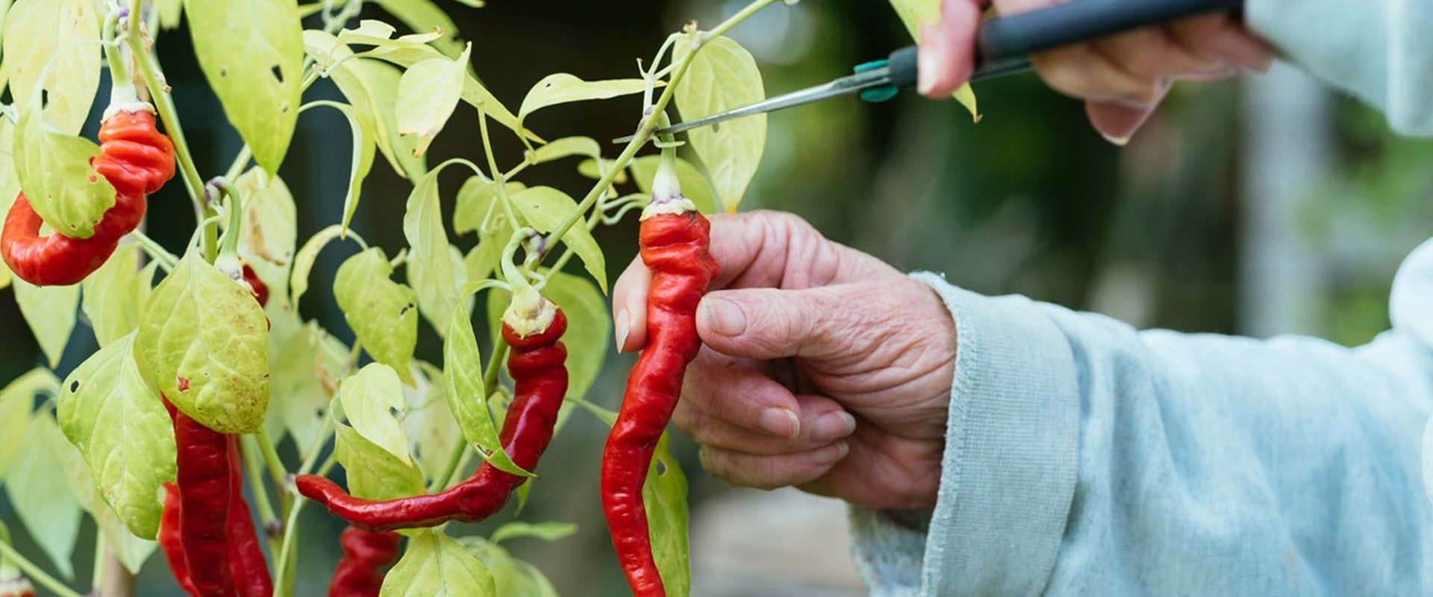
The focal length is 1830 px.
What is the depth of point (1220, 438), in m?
0.800
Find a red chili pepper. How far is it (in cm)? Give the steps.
Location: (487, 480)
Edges: (364, 528), (565, 371)
Span in pixels = sqrt((565 - 364)^2 + (528 - 371)^2) = 255 px
True span: about 8.9 cm
Depth = focal length * true span / span in pixels = 1830 * 8.9 / 255 = 63.9 cm
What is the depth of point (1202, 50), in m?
0.568
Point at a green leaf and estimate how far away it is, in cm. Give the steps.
Location: (119, 434)
Edges: (96, 352), (149, 537)
Span in pixels = sqrt((149 - 96)^2 + (537 - 352)^2) = 192 px
True span: about 6.1 cm
Depth = focal length * true span / span in pixels = 1830 * 6.1 / 192 = 58.1 cm
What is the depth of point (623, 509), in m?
0.641
